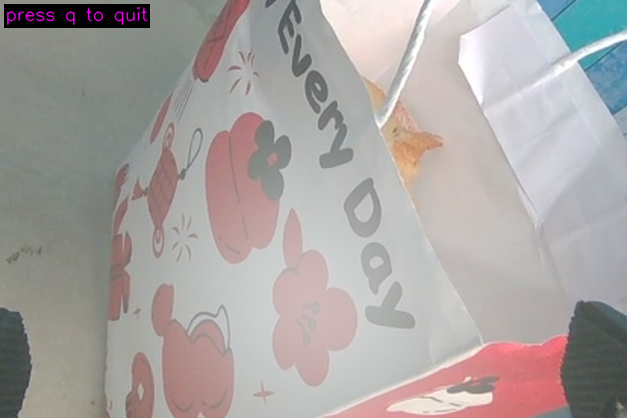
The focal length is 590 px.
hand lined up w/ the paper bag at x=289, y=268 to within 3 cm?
No
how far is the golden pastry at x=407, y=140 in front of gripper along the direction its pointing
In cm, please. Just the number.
21.2
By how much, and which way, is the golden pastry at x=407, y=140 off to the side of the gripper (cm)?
right: 6.1
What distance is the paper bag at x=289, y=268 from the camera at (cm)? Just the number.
19.3
